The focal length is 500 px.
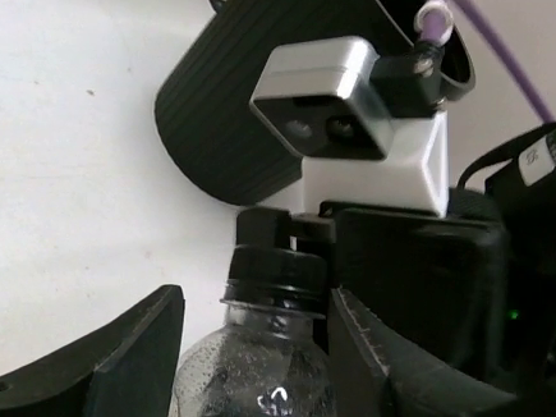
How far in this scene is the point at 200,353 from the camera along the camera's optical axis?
161 millimetres

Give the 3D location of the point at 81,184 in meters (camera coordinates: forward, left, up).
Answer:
(0.447, 0.176, 0.021)

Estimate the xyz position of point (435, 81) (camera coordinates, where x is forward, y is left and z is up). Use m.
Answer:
(0.178, -0.055, 0.044)

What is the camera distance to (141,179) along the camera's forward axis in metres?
0.501

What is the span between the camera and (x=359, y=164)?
7.52 inches

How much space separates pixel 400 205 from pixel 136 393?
0.121m

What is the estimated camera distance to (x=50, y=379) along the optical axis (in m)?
0.078

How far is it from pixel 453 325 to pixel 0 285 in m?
0.327

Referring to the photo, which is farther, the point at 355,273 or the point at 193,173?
the point at 193,173

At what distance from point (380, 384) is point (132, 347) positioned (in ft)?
0.158

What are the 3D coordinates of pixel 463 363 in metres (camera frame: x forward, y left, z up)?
(0.154, -0.058, -0.049)

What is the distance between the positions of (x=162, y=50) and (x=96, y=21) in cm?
8.6

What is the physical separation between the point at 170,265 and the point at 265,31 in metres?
0.229

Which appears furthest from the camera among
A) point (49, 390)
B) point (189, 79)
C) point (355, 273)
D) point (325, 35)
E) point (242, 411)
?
point (189, 79)

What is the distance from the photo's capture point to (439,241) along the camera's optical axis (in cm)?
16.2

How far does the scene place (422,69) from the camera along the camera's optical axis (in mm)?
173

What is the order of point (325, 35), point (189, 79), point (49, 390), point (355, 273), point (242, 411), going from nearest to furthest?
point (49, 390) → point (242, 411) → point (355, 273) → point (325, 35) → point (189, 79)

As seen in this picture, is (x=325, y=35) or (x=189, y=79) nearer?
(x=325, y=35)

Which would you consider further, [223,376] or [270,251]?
[270,251]

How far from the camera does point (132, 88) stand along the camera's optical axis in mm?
553

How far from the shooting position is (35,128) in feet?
1.445

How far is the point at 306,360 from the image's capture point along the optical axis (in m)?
0.162

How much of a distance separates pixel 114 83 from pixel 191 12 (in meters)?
0.227
